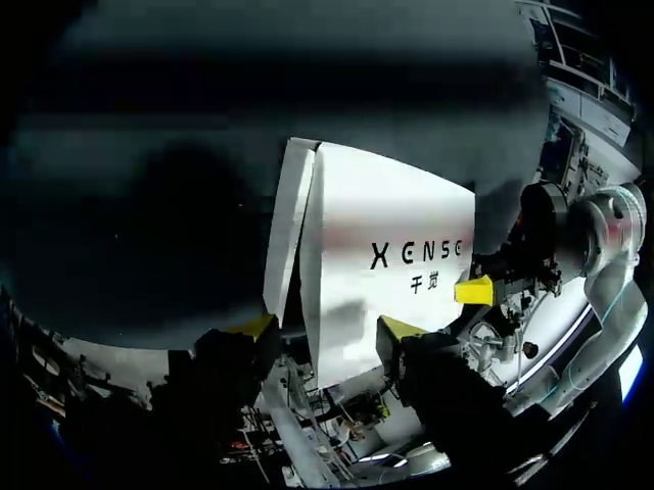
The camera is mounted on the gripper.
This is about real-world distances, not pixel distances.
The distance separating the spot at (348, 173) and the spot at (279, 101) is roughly 66 millimetres.
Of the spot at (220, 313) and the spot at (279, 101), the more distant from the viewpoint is the spot at (220, 313).
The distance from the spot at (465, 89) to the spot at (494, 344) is 1536 millimetres.
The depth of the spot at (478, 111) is 186 millimetres.
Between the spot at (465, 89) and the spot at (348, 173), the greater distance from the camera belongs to the spot at (465, 89).
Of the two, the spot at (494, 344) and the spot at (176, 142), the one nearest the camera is the spot at (176, 142).
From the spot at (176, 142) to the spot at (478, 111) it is 311 millimetres.
